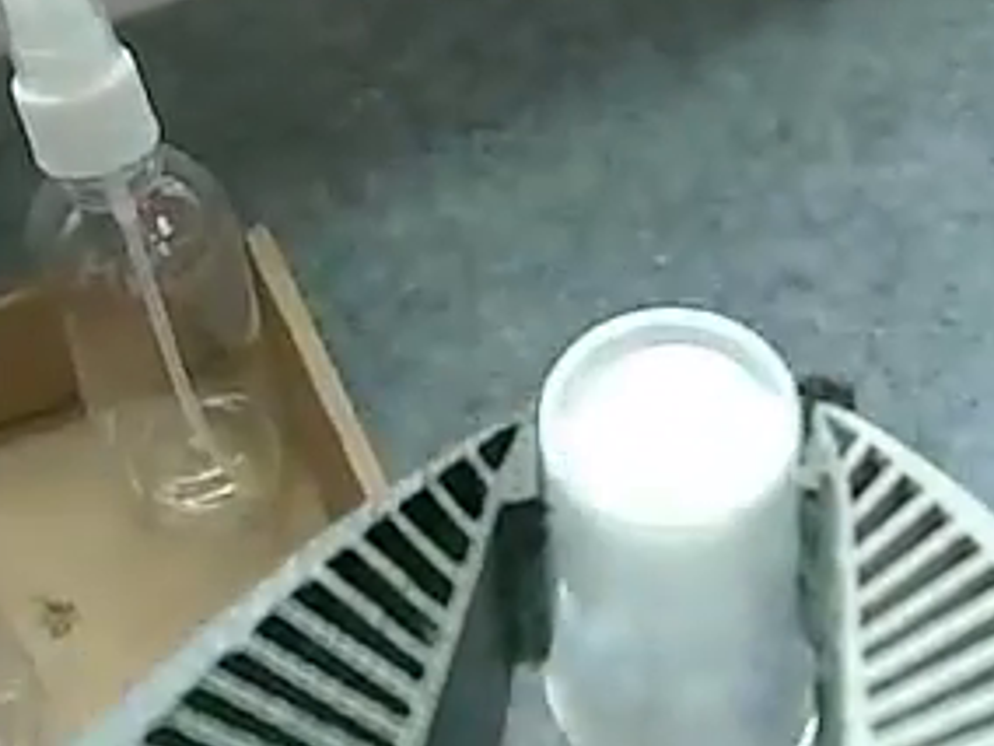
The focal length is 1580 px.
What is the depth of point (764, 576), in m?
0.125
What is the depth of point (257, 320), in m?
0.338
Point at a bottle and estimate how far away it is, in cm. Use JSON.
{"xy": [138, 236], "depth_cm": 30.6}
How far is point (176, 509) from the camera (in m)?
0.360
